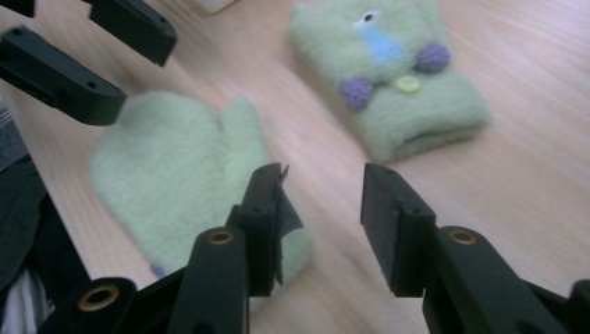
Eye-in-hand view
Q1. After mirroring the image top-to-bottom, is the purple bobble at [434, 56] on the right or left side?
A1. right

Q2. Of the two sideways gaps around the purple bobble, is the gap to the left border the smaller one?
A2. no

